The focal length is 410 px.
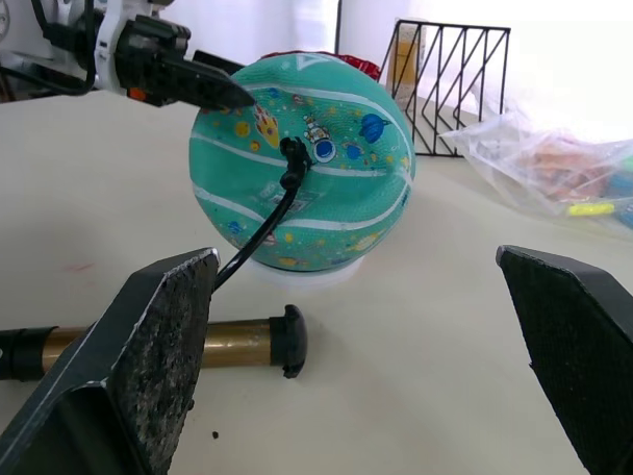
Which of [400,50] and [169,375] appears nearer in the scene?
[169,375]

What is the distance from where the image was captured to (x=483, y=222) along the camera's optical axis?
0.414 meters

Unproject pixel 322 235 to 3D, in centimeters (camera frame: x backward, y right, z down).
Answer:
(-29.3, 0.4, -0.1)

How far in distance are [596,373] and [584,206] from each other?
1.414 feet

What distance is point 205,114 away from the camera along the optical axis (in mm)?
315

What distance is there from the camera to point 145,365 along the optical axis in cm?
6.6

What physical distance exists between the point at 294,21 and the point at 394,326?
1006mm

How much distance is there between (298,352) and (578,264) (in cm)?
19.4

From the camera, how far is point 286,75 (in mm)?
293

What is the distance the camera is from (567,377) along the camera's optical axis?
3.02 inches

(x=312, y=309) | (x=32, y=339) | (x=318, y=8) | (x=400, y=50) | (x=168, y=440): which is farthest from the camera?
(x=318, y=8)

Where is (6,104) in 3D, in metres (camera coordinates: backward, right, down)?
(-0.661, -0.502, -0.215)

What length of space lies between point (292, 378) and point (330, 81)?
202 millimetres

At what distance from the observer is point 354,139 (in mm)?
290

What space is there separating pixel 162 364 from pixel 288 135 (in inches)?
10.01

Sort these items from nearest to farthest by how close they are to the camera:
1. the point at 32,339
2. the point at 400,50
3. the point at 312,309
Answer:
the point at 32,339, the point at 312,309, the point at 400,50

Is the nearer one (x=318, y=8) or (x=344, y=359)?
(x=344, y=359)

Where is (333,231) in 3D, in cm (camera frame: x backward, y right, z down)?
(-29.1, 1.2, -0.4)

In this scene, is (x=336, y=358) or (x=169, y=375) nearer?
(x=169, y=375)

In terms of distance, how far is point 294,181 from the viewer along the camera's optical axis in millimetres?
291

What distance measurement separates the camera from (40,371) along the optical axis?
0.235 meters

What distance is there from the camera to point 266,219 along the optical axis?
0.981ft

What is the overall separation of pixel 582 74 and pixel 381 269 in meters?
0.533
